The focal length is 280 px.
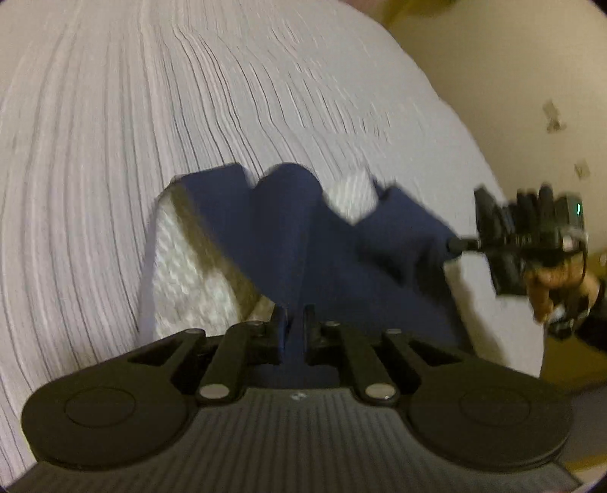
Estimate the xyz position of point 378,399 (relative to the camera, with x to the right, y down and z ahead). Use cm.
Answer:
(2.0, 3.8, 6.1)

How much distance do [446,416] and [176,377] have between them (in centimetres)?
7.3

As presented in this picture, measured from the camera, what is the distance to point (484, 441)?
0.128 feet

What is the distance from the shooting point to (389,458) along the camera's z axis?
42 mm

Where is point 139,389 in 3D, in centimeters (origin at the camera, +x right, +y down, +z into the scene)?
(-4.2, 3.8, 5.8)

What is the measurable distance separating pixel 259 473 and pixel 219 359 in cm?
4.4

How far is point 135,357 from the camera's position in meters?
0.08

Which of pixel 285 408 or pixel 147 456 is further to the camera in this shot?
pixel 285 408

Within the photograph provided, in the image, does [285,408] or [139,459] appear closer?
[139,459]

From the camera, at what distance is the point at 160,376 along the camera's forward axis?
0.217ft

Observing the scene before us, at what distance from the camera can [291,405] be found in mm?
61

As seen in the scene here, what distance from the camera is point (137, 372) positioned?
0.07 meters

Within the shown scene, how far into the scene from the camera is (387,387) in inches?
2.56

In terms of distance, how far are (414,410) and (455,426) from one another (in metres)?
0.01

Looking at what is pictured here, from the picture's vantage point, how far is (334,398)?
0.207 feet

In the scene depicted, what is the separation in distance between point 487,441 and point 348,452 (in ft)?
0.10
